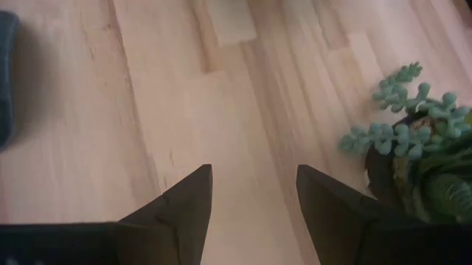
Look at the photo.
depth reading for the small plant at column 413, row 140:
16.6 cm
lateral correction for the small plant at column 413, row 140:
Right by 11.5 cm
